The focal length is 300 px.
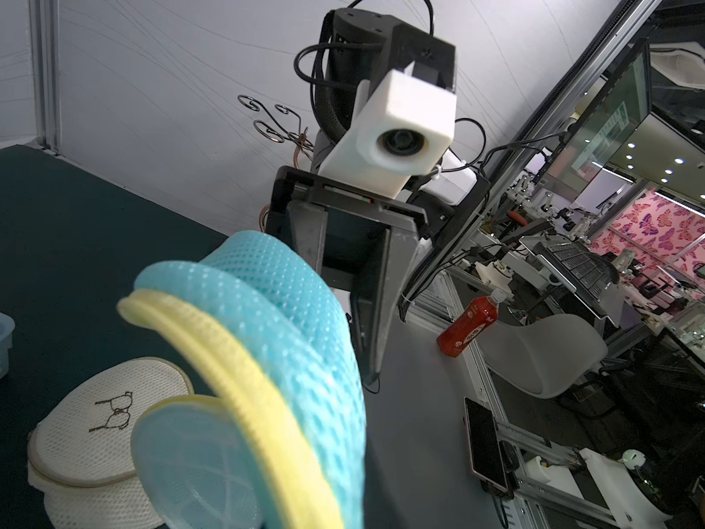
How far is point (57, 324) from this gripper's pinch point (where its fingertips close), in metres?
0.60

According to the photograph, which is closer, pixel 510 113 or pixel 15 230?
pixel 15 230

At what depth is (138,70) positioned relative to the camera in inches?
21.70

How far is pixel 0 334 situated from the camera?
0.33 m

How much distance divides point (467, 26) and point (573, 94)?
27.6 cm

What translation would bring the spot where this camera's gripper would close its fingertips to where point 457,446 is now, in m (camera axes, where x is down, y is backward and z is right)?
(0.310, -0.556, 0.224)

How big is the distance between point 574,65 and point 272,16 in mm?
639

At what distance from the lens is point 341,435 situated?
0.243 ft

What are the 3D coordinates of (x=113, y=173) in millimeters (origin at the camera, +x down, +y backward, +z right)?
(-190, -619, -530)

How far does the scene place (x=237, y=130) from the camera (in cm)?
63.6

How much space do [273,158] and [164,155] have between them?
0.24 m

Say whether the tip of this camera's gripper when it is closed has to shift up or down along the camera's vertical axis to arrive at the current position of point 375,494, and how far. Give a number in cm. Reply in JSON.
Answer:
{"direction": "down", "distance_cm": 30.4}

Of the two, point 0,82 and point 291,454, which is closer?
point 291,454

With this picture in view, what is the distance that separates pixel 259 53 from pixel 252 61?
21 millimetres

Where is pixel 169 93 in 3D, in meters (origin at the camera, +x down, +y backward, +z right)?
(-0.330, -0.580, -0.378)

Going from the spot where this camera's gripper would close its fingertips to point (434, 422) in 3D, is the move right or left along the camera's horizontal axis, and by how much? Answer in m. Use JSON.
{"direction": "right", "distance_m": 0.182}

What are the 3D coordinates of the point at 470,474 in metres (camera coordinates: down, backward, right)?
(0.390, -0.619, 0.233)

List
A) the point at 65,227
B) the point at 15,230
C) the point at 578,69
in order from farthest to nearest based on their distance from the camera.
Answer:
the point at 578,69
the point at 65,227
the point at 15,230

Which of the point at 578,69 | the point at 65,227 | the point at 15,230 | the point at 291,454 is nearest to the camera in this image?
the point at 291,454

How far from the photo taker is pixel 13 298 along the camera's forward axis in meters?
0.45

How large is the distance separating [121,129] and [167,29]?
0.21 m

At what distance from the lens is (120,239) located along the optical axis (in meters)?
0.62

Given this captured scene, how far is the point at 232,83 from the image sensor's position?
1.944ft

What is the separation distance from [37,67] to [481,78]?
2.893 ft

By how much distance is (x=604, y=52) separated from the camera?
2.027 ft

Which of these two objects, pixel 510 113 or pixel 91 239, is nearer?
pixel 91 239

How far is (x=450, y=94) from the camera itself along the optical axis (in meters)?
0.13
